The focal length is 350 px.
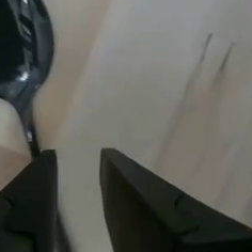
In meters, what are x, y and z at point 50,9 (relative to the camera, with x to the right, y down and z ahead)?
(-0.031, -0.049, 0.138)

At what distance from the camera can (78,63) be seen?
0.143 m

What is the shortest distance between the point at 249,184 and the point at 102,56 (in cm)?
8.4

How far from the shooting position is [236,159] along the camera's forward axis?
162mm

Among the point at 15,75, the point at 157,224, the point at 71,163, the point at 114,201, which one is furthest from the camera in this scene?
the point at 71,163

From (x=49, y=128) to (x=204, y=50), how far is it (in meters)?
0.074

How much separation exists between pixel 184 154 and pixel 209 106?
0.076 ft

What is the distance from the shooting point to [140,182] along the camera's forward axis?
8.4 cm

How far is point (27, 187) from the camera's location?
0.246 feet

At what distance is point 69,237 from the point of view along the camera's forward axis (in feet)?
0.484

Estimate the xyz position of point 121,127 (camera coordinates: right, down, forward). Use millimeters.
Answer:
(-3, 1, 149)

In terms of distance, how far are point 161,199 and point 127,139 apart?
75 mm

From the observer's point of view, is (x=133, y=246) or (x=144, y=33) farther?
(x=144, y=33)

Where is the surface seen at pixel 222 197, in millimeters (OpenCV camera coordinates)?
(40, 31, 162)

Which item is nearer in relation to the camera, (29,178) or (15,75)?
(29,178)

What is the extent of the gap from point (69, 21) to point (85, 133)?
4.7 cm

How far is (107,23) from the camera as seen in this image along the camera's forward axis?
0.145m

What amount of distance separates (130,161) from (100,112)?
5.1 cm

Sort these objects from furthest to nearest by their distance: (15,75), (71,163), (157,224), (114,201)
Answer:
1. (71,163)
2. (15,75)
3. (114,201)
4. (157,224)

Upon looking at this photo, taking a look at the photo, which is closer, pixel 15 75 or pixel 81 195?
pixel 15 75

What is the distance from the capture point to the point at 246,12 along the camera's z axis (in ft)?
0.520

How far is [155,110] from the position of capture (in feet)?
0.499

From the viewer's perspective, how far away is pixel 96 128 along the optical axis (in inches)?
5.78
